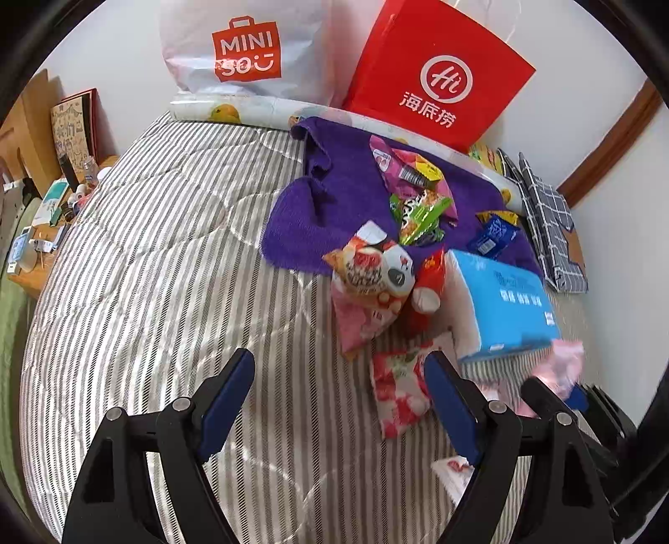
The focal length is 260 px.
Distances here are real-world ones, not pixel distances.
Compute the norm of the vector from the spot at pixel (372, 404) to the spot at pixel (220, 124). -> 37.7 cm
I'd like the distance from the camera to the spot at pixel (372, 404). -> 16.8 cm
How far into the scene is the spot at pixel (341, 445), counting from the camera? -> 14.7 cm
The spot at pixel (359, 305) is how far from the camera? -> 16.6 cm
Is the spot at pixel (272, 354) at a shallower depth than the spot at pixel (220, 124)? (yes/no) -> yes
What depth does the camera see the spot at pixel (363, 321) at? -> 17.7 cm
Let me know whether the spot at pixel (206, 144) is farther from the camera than 38 cm. (yes/no) -> no
